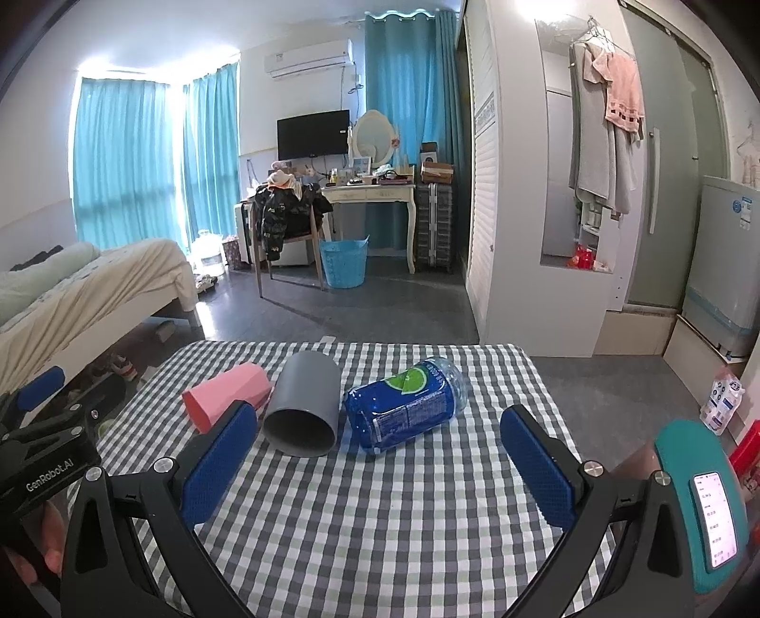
<question>Is it a mistake to try to cover the blue basket at (344, 258) with a cloth cut exactly to the outline of the grey round cup at (299, 423)?</question>
<answer>yes</answer>
<question>From a fixed spot the same distance from both, which of the grey round cup at (299, 423) or the blue basket at (344, 258) would need less zoom to fill the frame?</question>
<answer>the blue basket</answer>
